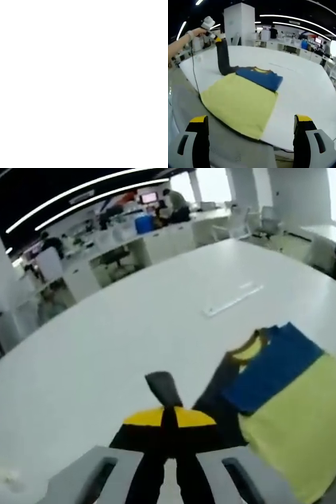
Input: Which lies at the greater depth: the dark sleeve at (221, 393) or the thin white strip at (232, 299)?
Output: Probably the thin white strip.
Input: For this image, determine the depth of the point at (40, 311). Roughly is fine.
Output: 194 centimeters, roughly.
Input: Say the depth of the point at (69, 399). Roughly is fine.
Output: Somewhere near 42 centimeters.
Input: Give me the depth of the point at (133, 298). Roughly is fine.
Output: That's 73 centimeters.
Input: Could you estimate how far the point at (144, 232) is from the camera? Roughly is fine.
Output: Somewhere near 204 centimeters.
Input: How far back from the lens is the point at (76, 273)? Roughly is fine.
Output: I'd say 184 centimeters.
